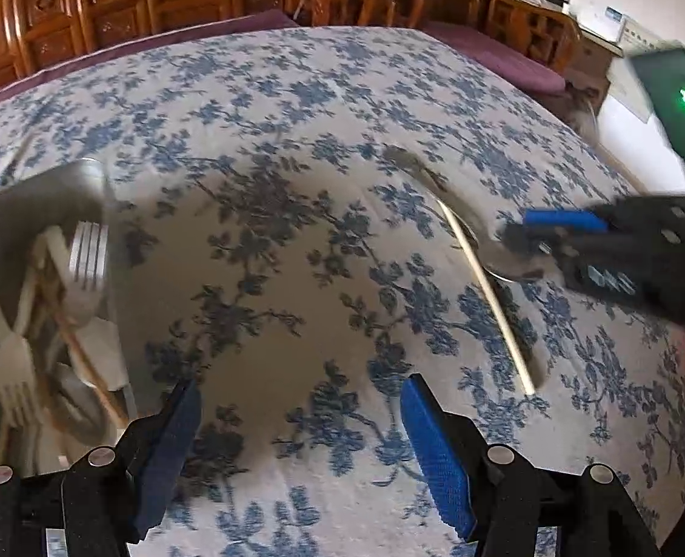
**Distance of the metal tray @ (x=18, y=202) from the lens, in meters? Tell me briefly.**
Roughly 0.174 metres from the viewpoint.

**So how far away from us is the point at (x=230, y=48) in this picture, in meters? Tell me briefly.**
0.458 metres, roughly.

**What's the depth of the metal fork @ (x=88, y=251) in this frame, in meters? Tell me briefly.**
I'd say 0.169 metres.

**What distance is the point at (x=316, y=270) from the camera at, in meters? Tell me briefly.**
The point at (x=316, y=270) sits about 0.219 metres away.

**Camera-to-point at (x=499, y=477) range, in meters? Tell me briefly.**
Approximately 0.070 metres.

